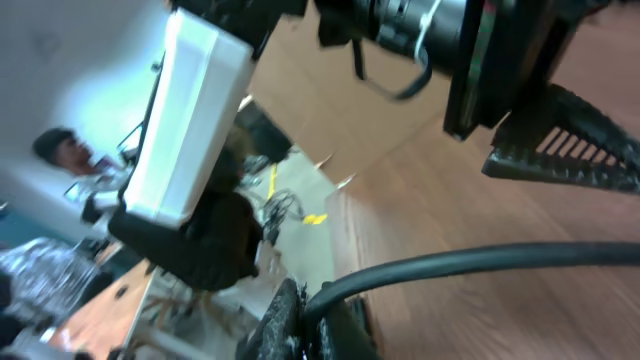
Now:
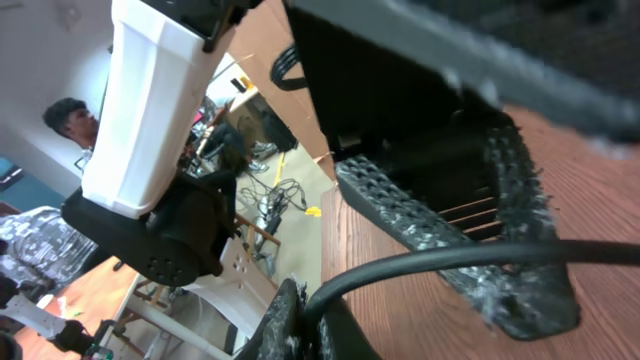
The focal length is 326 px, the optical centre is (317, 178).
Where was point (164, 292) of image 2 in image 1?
[167, 316]
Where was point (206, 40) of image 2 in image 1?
[256, 49]
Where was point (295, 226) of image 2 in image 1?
[294, 236]
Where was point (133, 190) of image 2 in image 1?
[176, 199]
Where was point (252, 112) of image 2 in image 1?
[240, 126]
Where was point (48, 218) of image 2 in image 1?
[42, 251]
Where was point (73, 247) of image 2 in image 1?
[71, 278]
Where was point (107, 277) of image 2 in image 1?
[110, 305]
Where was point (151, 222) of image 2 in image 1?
[188, 232]
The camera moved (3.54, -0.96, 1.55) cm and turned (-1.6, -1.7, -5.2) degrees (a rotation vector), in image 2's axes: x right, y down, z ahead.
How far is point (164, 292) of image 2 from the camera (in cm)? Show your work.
Match in image 1: (167, 316)
Lens distortion: small
Without the rotation = (167, 316) rotated by (1.6, 1.7, 5.2) degrees = (169, 290)
Shift in x = 169 − 164 = 5 px, too small to triangulate
Depth ≈ 295.8 cm
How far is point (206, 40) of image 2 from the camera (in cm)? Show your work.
Match in image 1: (256, 49)
Lens distortion: small
Without the rotation = (256, 49) rotated by (1.6, 1.7, 5.2) degrees = (278, 34)
Shift in x = 278 − 206 = 72 px
Pixels from centre = 278 − 317 = -39 px
Depth = (focal length × move right − pixels from centre × move ahead) / shift = (326 × 3.54 − (-39) × 1.55) / 72 = (1154.04 − (-60.45)) / 72 = 1214.49 / 72 = 16.9 cm
